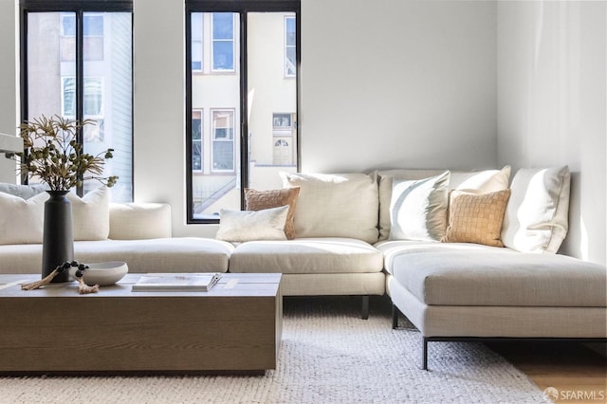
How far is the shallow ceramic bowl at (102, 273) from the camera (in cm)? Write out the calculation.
Edge pixels: (69, 276), (128, 270)
True size: about 26.8 cm
Apparent size = sqrt((128 - 69)^2 + (276 - 270)^2) = 59 px
Focal length: about 550 px
Distance from the camera = focal length * true size / apparent size = 550 * 26.8 / 59 = 249.8 cm
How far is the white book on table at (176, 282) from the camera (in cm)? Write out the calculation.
Edge pixels: (135, 282), (217, 282)
True size: about 36.8 cm
Apparent size = 217 - 135 = 82 px
Distance from the camera = focal length * true size / apparent size = 550 * 36.8 / 82 = 246.8 cm
